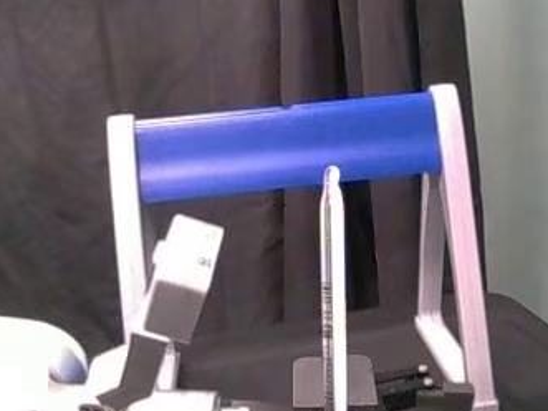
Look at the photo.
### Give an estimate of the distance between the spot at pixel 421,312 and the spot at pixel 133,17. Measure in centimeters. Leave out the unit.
78.2

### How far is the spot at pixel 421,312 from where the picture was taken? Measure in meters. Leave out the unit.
0.711

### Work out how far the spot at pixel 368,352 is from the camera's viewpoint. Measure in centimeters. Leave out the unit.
69.1

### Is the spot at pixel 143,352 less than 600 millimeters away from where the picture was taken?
yep

